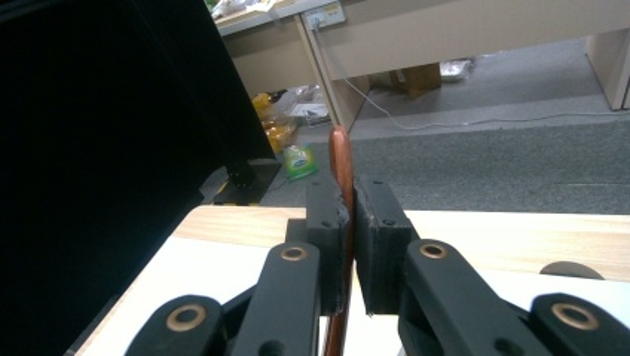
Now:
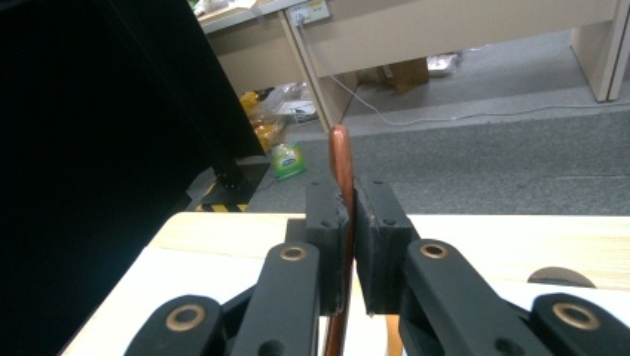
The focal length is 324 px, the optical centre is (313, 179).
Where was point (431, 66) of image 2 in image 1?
[444, 71]
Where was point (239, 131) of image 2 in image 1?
[251, 132]
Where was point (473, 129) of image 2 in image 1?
[485, 135]
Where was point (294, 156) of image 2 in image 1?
[306, 157]
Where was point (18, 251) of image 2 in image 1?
[40, 241]
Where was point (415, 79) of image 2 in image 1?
[427, 84]
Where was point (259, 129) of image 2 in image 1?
[271, 131]
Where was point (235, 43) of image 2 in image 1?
[250, 46]
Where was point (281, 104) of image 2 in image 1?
[294, 106]
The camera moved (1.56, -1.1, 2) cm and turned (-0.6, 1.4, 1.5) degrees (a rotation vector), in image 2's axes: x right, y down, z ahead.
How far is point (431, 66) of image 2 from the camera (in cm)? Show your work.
Match in image 1: (444, 71)
Lens distortion: small
With the camera's turn undone = (444, 71) rotated by (0.6, -1.4, -1.5) degrees = (432, 65)
Shift in x = 432 − 431 = 1 px, too small to triangulate
Depth ≈ 186.2 cm
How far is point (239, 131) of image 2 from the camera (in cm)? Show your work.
Match in image 1: (251, 132)
Lens distortion: small
With the camera's turn undone = (251, 132) rotated by (0.6, -1.4, -1.5) degrees = (241, 130)
Shift in x = 241 − 239 = 2 px, too small to triangulate
Depth ≈ 150.6 cm
